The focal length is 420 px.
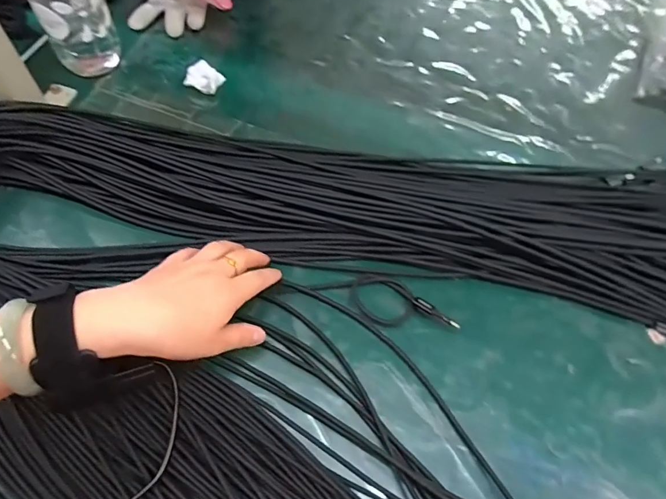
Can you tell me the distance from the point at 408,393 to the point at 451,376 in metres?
0.039

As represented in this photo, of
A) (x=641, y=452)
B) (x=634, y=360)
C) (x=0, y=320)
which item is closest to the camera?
(x=0, y=320)

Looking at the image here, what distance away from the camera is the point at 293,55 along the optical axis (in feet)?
1.806

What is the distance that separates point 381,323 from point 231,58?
0.385 meters

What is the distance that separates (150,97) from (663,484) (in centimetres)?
60.5

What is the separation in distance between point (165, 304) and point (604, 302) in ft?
1.219

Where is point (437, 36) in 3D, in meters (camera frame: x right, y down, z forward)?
(0.130, -0.270, 0.589)

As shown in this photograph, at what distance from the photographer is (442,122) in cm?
51.1

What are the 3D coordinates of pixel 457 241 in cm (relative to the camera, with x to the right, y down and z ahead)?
(11.0, -0.5, 39.8)

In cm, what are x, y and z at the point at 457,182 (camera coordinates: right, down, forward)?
(12.1, -6.4, 44.1)

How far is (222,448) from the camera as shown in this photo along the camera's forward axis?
286mm

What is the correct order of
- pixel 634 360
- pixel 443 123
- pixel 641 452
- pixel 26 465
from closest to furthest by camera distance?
1. pixel 26 465
2. pixel 641 452
3. pixel 634 360
4. pixel 443 123

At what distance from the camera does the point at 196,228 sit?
0.392 m

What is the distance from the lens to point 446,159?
474mm

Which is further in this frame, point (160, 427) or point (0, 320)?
point (160, 427)

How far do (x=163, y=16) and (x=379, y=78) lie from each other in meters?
0.290

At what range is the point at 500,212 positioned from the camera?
407 mm

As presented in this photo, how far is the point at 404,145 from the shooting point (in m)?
0.480

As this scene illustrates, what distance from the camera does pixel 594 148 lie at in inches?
20.21

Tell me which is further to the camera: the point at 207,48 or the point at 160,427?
the point at 207,48

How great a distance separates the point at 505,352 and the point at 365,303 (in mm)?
125

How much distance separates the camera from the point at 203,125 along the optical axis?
0.475m

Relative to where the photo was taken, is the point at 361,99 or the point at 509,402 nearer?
the point at 509,402
